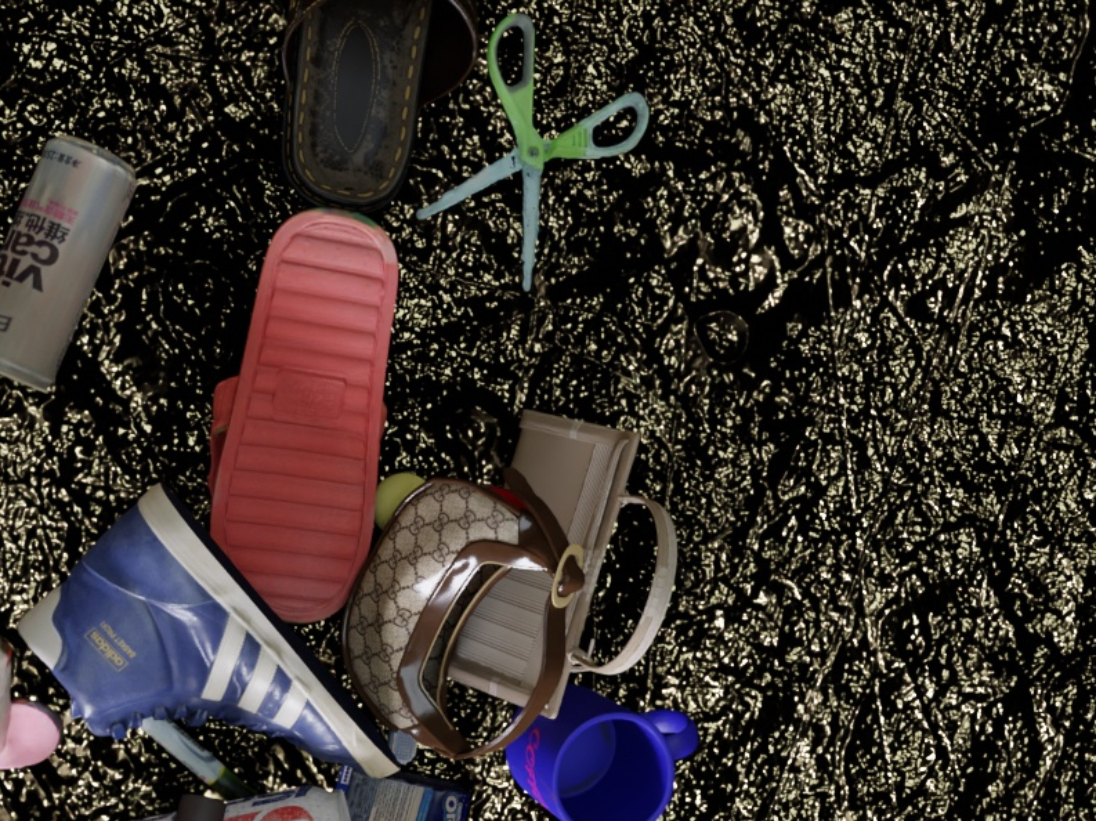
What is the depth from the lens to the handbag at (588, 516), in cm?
72.3
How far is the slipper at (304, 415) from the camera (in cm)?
74.7
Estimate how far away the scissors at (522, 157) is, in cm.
79.6
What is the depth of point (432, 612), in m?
0.69
